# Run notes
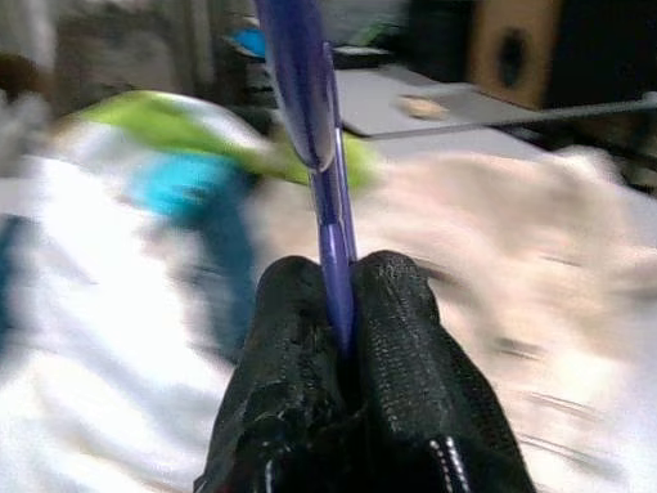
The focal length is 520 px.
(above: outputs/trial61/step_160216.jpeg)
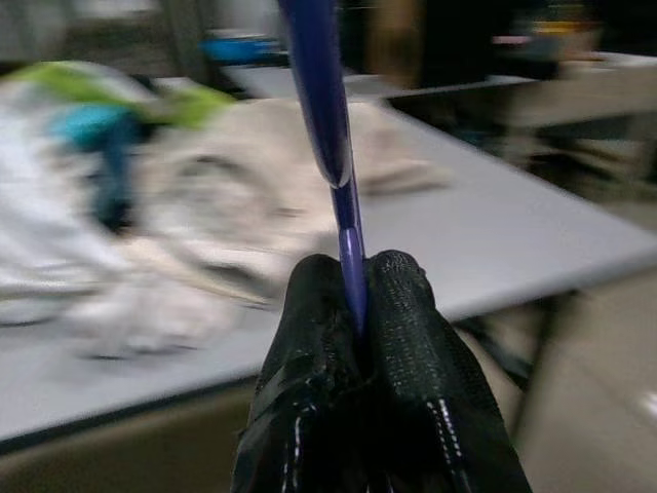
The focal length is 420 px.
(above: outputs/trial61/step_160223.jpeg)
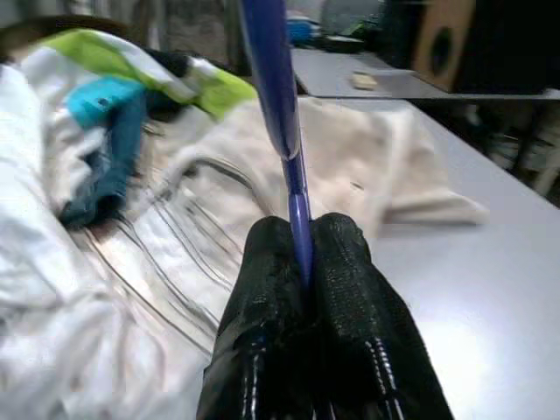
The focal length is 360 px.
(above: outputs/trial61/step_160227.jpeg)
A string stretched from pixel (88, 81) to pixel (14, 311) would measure 26 cm.
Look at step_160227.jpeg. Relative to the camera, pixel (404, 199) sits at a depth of 37 cm.
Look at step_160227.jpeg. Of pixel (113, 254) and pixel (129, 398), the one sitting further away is pixel (113, 254).
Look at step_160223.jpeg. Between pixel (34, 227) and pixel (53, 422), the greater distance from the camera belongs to pixel (34, 227).
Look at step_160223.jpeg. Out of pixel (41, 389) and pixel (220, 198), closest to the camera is pixel (41, 389).
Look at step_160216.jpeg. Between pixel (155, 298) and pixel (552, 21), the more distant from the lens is pixel (552, 21).
